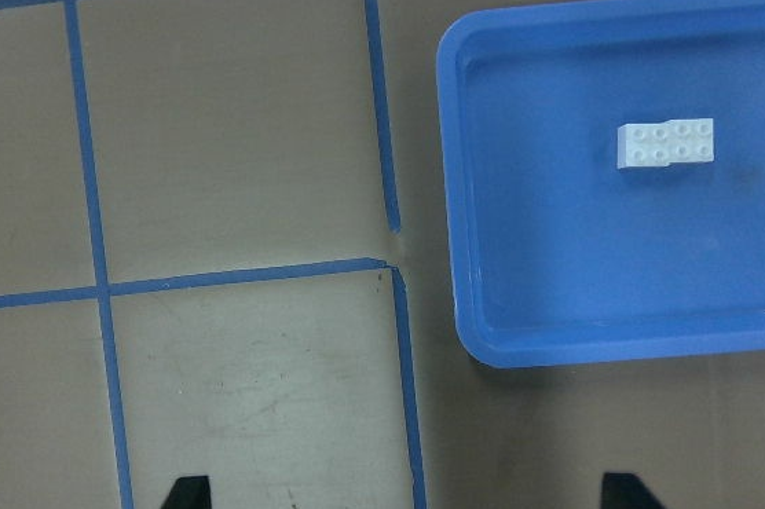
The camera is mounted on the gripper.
How far is the white block from where the picture was taken? Answer in a sentence. -> The depth of the white block is 47.4 cm.
What horizontal-and-vertical displacement aligns the gripper with the tray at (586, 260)? Answer in a sentence. -> To face the tray head-on, the hand should translate 16.3 cm right and 1.3 cm up.
Up-down offset from the TCP line to the white block, per the wrist camera? Answer in a sentence. -> The up/down offset of the white block from the tool axis, in the gripper's frame, is 10.4 cm up.
what's the forward distance to the tray from the fingertips along the gripper's axis
Answer in a sentence. -> The gripper's remaining advance to be level with the tray is 34.6 cm.
Is the white block on the left or right of the gripper as seen in the photo? Answer in a sentence. -> Relative to my fingers, the white block is on my right.
